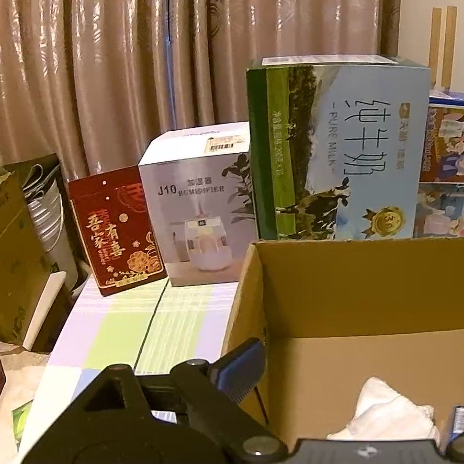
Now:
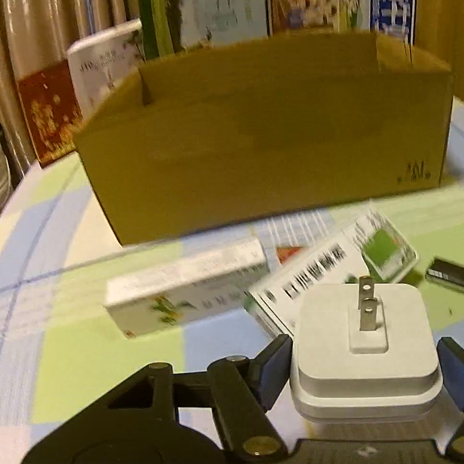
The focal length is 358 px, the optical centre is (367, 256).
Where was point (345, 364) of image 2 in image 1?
out of view
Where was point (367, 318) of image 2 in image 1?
out of view
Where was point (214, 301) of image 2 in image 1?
out of view
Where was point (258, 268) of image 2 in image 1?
out of view
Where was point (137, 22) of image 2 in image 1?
[242, 138]
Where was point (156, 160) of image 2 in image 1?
out of view
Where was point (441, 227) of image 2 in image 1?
out of view
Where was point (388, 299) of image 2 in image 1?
out of view
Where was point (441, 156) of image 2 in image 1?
out of view
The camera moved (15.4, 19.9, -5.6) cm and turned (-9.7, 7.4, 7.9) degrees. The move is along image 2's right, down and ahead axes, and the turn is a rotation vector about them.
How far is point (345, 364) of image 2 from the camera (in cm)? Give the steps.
Same point in image 1: out of view, so can't triangulate
Estimated depth ≈ 11.5 cm
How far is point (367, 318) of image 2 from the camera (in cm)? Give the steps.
Same point in image 1: out of view, so can't triangulate
Estimated depth ≈ 12.7 cm
